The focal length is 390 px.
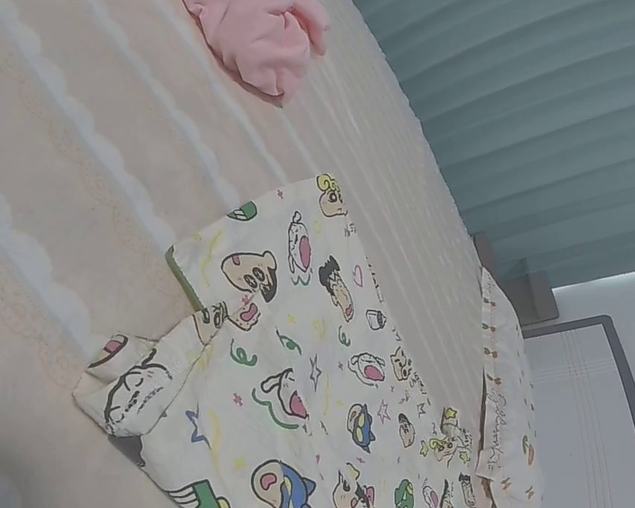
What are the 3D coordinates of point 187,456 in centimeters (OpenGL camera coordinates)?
(-5.7, -8.7, -14.6)

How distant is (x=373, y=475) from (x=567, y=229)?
5.583ft

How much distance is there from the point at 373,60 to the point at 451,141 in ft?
2.235

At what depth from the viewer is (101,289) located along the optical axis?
0.165 metres

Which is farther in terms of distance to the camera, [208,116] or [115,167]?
[208,116]

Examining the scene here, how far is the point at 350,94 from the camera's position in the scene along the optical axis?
660 mm

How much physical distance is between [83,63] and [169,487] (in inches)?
9.59

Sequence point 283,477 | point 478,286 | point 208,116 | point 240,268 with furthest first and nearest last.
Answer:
point 478,286 → point 208,116 → point 240,268 → point 283,477

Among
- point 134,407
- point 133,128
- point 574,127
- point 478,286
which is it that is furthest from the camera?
point 574,127

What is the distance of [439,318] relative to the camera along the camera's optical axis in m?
0.682

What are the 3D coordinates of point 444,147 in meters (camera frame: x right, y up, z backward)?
(0.509, 0.438, -1.581)

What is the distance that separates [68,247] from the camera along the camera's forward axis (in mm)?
157

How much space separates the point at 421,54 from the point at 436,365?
1.257 m

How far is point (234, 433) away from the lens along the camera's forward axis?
18.5 centimetres

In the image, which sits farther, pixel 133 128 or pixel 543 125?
pixel 543 125

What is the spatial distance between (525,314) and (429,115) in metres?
0.881

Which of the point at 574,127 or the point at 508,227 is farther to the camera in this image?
the point at 508,227

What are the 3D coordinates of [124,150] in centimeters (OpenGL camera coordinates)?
(-10.8, 6.4, -21.0)

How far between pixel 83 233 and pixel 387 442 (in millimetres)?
328

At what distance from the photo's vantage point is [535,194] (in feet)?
5.183

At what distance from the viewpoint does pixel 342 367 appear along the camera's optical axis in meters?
0.330

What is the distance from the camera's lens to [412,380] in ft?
1.461

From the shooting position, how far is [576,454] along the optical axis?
963 millimetres
